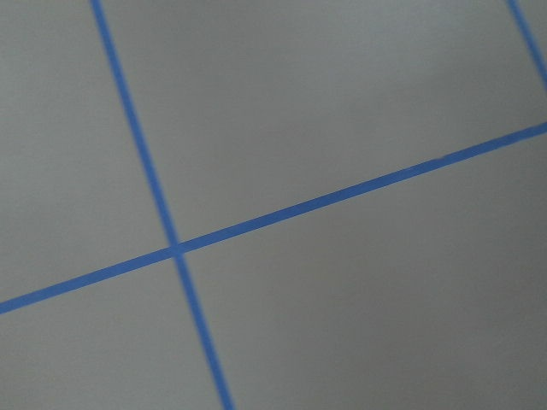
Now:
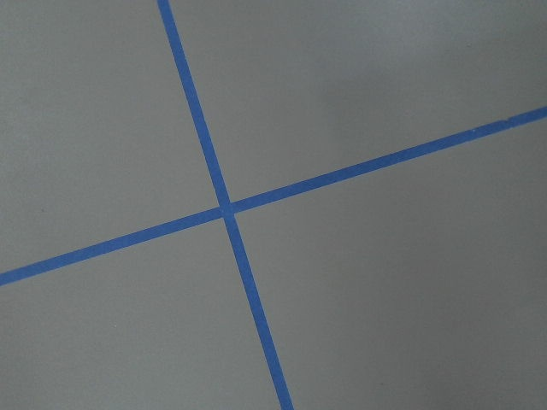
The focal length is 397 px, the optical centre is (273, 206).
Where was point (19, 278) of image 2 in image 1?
[16, 307]
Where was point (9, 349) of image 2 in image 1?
[7, 376]
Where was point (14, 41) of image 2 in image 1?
[9, 84]
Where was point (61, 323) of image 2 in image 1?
[55, 350]
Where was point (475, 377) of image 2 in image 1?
[456, 396]
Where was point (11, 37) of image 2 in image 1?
[6, 80]
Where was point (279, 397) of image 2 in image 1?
out of view
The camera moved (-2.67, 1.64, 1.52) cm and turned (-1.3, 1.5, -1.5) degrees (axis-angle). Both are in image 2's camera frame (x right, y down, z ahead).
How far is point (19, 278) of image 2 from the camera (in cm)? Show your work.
In image 1: (16, 307)
Lens distortion: small
Corrected for the turn = (16, 307) rotated by (1.3, -1.5, 1.5) degrees = (0, 292)
Shift in x = 0 - 19 = -19 px
Pixels from centre = 0 - 273 = -273 px
Depth = (focal length * move right - pixels from centre * move ahead) / shift = (397 * (-2.67) - (-273) * 1.52) / (-19) = (-1059.99 - (-414.96)) / (-19) = -645.03 / (-19) = 33.9 cm
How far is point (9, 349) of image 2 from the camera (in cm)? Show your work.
In image 1: (7, 376)
Lens distortion: small
Corrected for the turn = (7, 376) rotated by (1.3, -1.5, 1.5) degrees = (-10, 361)
Shift in x = -10 - 9 = -19 px
Pixels from centre = -10 - 273 = -283 px
Depth = (focal length * move right - pixels from centre * move ahead) / shift = (397 * (-2.67) - (-283) * 1.52) / (-19) = (-1059.99 - (-430.16)) / (-19) = -629.83 / (-19) = 33.1 cm
